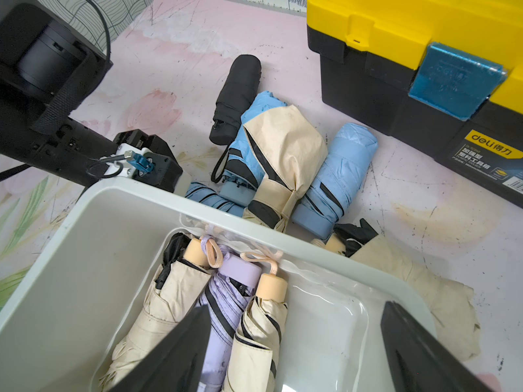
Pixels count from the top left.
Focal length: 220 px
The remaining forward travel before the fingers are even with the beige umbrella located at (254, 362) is 51 mm.
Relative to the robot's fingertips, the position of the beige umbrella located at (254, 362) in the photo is lower.
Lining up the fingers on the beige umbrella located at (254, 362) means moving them 37 mm left and 130 mm down.
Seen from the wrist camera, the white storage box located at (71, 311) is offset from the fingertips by 207 mm left.
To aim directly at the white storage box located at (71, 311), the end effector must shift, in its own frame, down.
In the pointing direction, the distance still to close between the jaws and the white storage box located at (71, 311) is 71 mm.
